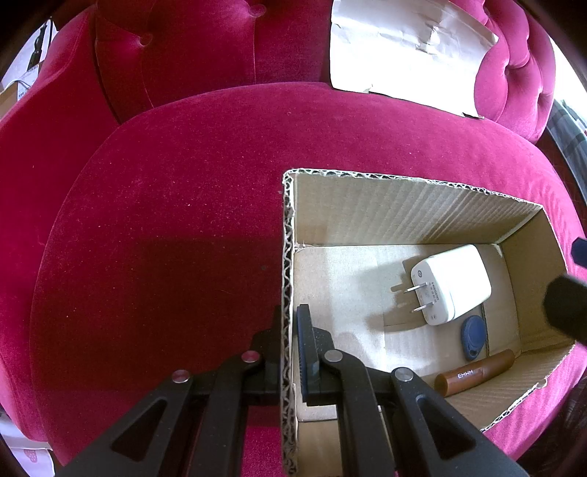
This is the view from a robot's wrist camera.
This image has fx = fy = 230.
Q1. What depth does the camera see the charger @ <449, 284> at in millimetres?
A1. 126 mm

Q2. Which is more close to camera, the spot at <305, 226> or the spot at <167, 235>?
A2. the spot at <305, 226>

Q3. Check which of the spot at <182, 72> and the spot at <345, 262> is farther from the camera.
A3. the spot at <182, 72>

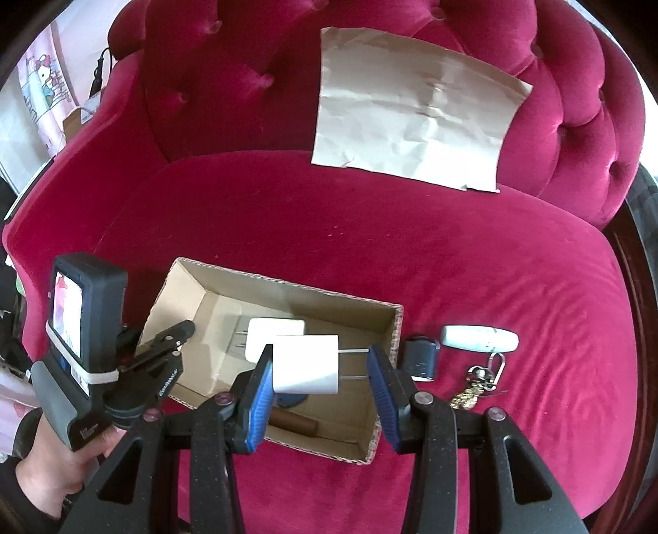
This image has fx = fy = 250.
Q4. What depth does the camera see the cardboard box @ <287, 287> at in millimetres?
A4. 197 mm

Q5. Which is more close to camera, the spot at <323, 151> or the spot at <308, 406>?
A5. the spot at <308, 406>

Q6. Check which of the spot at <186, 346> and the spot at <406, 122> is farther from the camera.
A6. the spot at <406, 122>

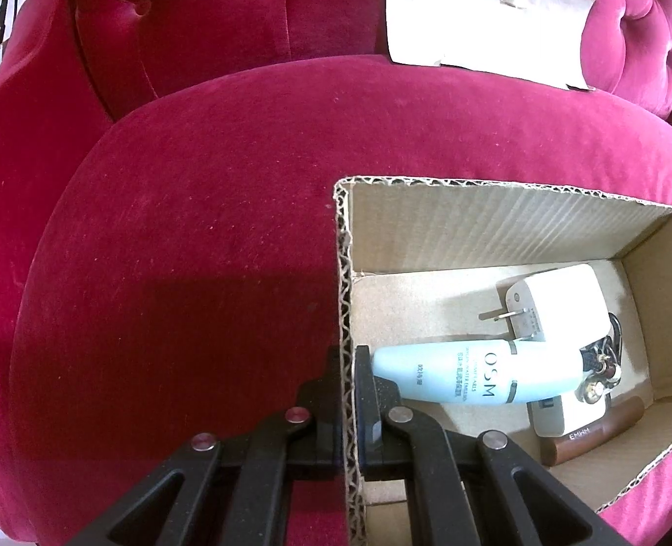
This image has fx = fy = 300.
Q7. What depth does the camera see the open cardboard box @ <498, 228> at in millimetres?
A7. 156 mm

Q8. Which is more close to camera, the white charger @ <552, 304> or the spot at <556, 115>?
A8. the white charger @ <552, 304>

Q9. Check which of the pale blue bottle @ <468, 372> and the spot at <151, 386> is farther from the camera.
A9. the spot at <151, 386>

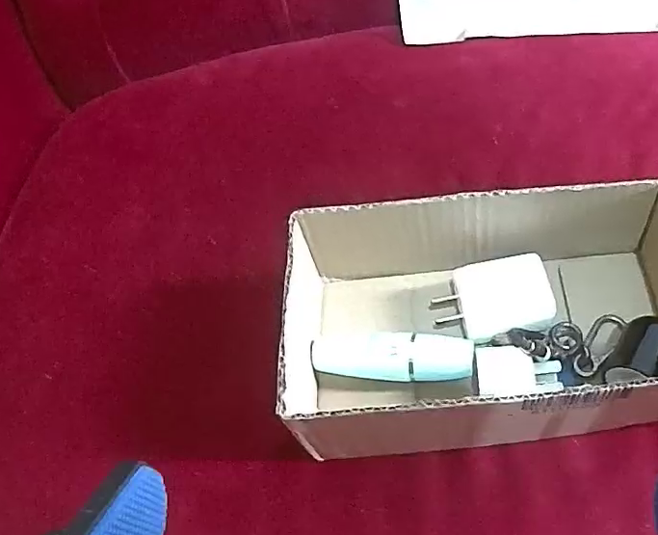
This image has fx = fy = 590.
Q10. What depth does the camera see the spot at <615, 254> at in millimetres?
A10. 359 mm

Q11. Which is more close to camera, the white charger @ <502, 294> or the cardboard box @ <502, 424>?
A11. the cardboard box

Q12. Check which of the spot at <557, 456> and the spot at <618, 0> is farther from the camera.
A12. the spot at <618, 0>

